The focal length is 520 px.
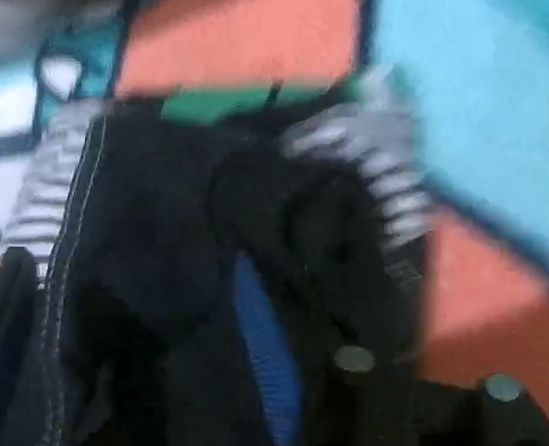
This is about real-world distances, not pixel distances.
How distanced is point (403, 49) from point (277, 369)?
0.131 meters

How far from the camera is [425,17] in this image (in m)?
0.175

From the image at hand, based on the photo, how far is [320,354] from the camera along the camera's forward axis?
3.61 inches

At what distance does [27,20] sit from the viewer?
0.262 m

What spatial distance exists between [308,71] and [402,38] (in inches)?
1.51

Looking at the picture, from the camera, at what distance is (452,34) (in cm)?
16.9

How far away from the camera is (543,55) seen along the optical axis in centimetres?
15.1

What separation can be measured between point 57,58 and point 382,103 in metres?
0.200

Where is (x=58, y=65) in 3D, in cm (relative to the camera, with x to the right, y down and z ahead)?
(-12.2, -8.9, 26.5)

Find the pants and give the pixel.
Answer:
(144, 233)

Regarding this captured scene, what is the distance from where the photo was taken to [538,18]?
155 mm

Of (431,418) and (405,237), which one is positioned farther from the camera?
(405,237)

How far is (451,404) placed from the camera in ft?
0.283

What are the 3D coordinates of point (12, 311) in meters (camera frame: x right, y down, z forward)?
(-0.051, 0.020, 0.093)

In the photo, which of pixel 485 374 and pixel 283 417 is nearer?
pixel 283 417

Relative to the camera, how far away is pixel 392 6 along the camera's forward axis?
18.3cm

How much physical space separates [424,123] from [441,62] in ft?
0.077

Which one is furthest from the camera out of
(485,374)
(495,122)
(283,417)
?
(495,122)
